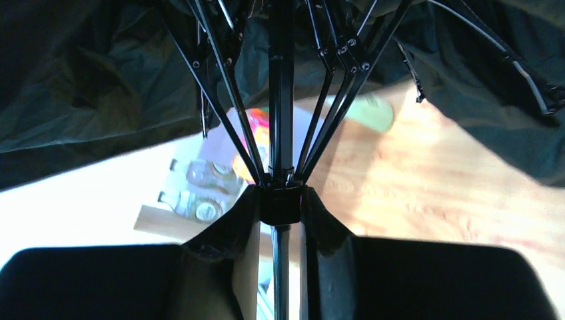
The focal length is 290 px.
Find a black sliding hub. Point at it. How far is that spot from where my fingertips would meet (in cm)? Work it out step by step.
Where the fingertips would meet: at (268, 193), depth ≈ 14.9 cm
Black sliding hub: at (282, 204), depth ≈ 12.9 cm
Forward = object depth - fingertip depth = 12.9 - 14.9 = -2.0 cm
Right of the fingertips ≈ 0.7 cm
Down from the fingertips ≈ 0.3 cm
Distance = sqrt(forward^2 + right^2 + down^2) = sqrt((-2.0)^2 + 0.7^2 + 0.3^2) = 2.1 cm
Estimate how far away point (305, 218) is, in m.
0.100
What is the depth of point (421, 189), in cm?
49.6
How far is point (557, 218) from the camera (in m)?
0.325
